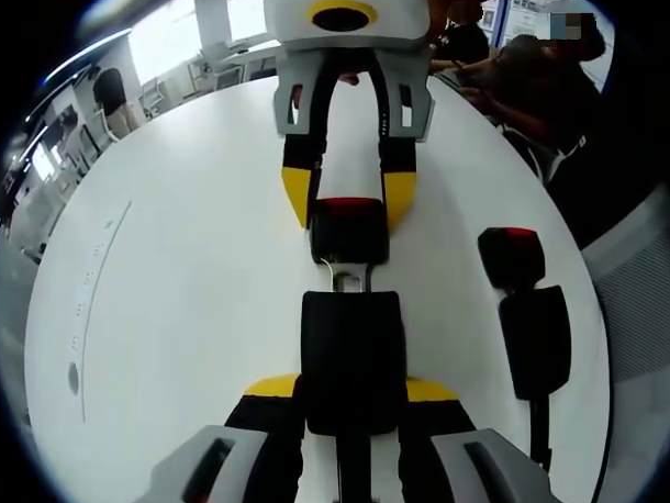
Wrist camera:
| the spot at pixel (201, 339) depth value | 5.3 inches |
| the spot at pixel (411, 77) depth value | 4.1 inches |
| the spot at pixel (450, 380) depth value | 4.4 inches |
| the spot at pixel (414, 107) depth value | 4.5 inches |
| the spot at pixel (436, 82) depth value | 16.4 inches |
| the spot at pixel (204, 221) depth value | 7.5 inches |
